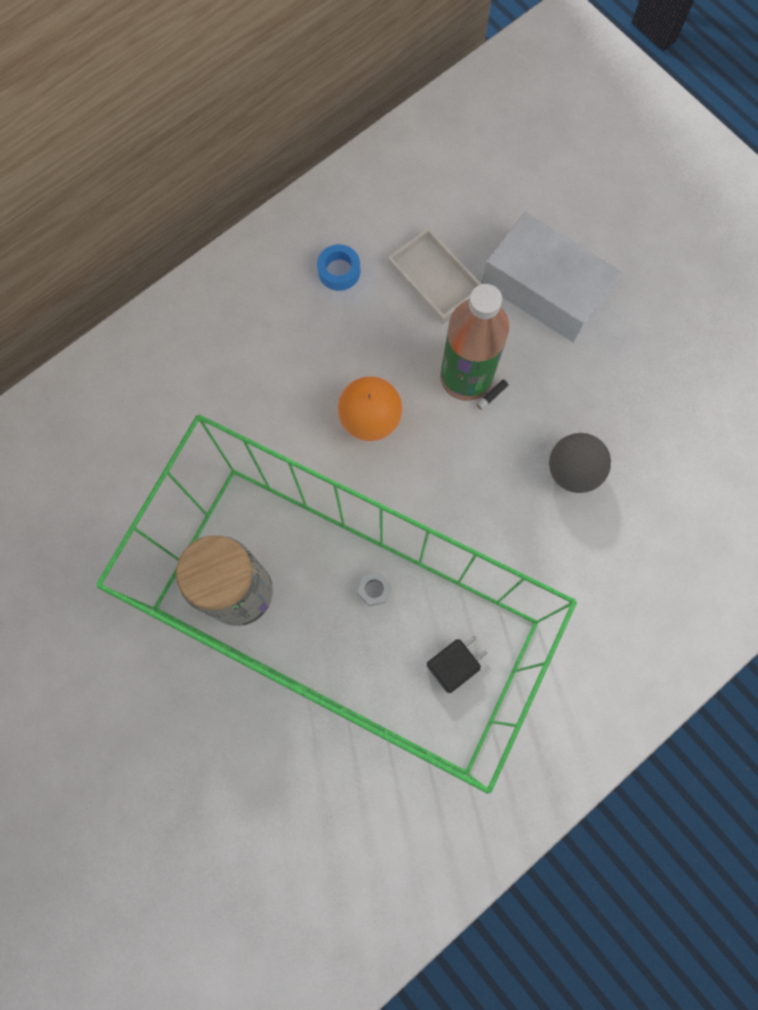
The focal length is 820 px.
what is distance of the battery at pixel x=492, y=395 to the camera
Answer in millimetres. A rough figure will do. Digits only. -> 944
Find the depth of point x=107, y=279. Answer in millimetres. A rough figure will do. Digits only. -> 1153
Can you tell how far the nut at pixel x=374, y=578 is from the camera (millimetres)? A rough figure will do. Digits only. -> 887
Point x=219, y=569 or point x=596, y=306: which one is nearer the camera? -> point x=219, y=569
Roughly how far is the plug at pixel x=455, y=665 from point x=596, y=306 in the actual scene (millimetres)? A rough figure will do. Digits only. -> 434
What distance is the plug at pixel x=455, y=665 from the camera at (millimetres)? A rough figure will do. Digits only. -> 856
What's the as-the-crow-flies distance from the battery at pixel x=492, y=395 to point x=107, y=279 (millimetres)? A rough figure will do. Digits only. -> 586
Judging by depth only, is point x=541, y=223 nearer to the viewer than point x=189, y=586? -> no
